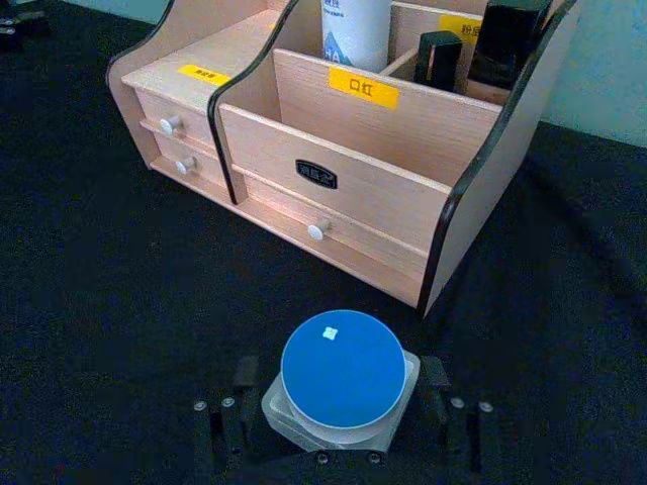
Is the breadth of the blue lid located at (x=342, y=364) smaller than 10 centimetres?

yes

I'd like to know the distance between the blue lid located at (x=342, y=364) and the bottle located at (x=356, y=29). Answer in centimetres. Tell me briefly.

Around 19.9 centimetres.

Along the viewing direction, how far away is the blue lid located at (x=342, y=364) (centimetres)? Tell me briefly.

16.1 centimetres.

